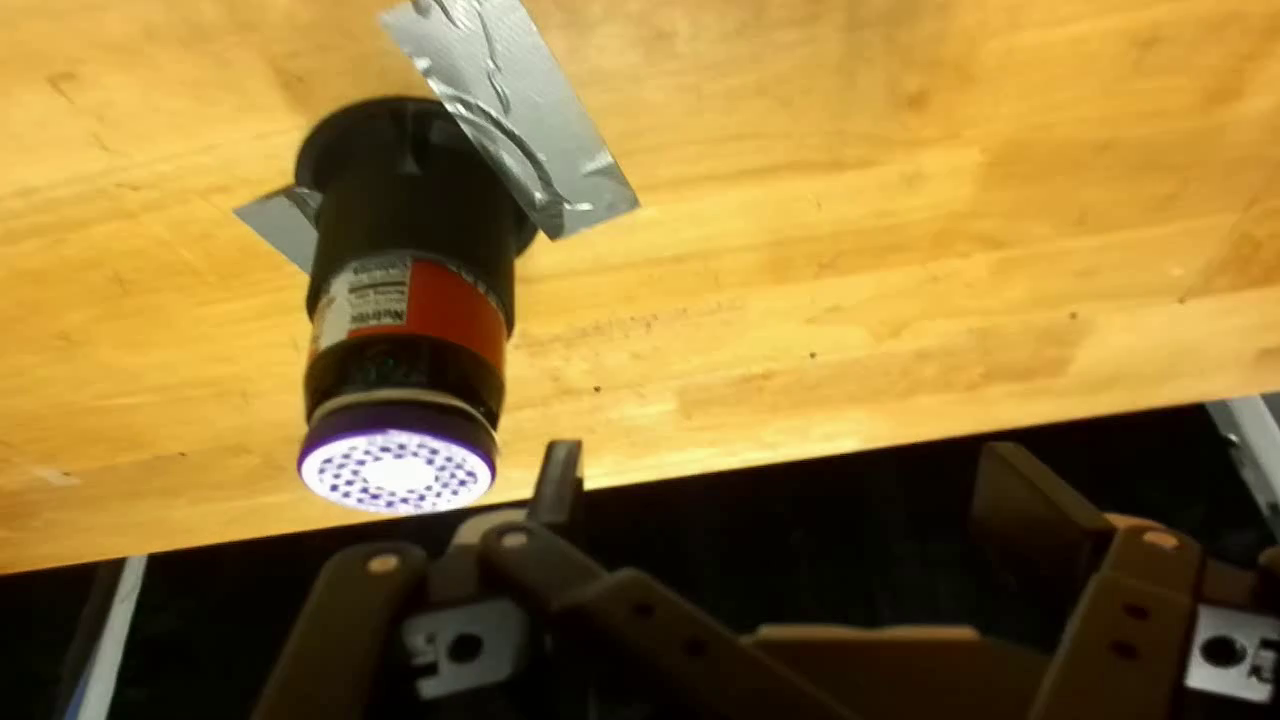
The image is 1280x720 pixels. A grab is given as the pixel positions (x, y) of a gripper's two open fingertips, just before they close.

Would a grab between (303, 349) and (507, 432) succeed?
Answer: Yes

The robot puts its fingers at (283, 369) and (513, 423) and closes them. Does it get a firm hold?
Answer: Yes

